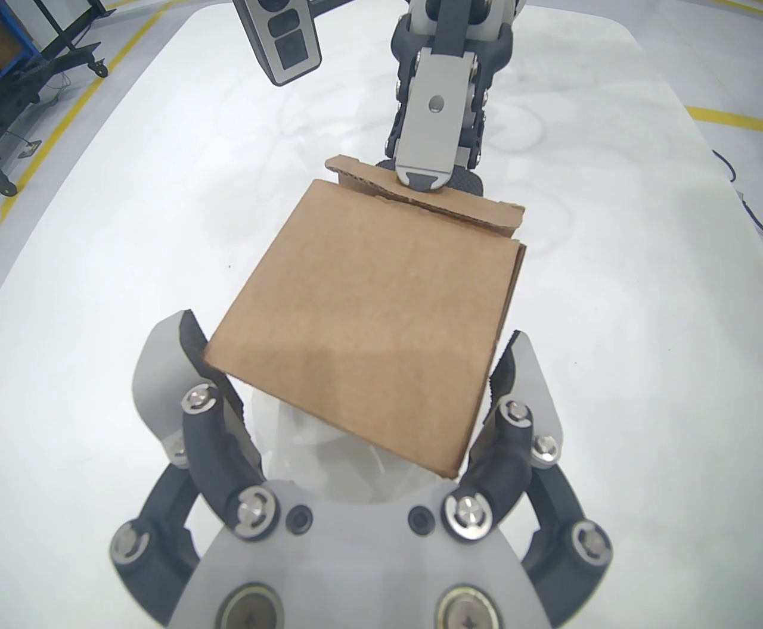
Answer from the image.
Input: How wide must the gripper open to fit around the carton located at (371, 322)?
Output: Best guess: 8.8 cm.
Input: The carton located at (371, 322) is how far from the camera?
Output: I'd say 9.5 cm.
